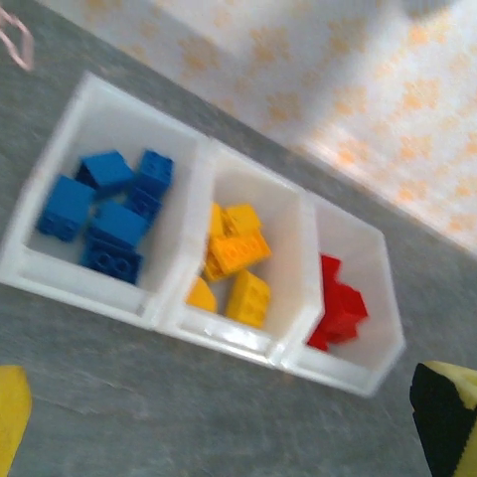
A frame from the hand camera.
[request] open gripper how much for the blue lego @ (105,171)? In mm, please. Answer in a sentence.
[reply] The span of the blue lego @ (105,171) from edge to edge is 41 mm.
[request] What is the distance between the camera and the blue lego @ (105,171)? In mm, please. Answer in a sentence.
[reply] The z-distance from the camera to the blue lego @ (105,171) is 346 mm.
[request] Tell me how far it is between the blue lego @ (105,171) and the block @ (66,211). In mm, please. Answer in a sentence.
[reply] The distance from the blue lego @ (105,171) to the block @ (66,211) is 58 mm.
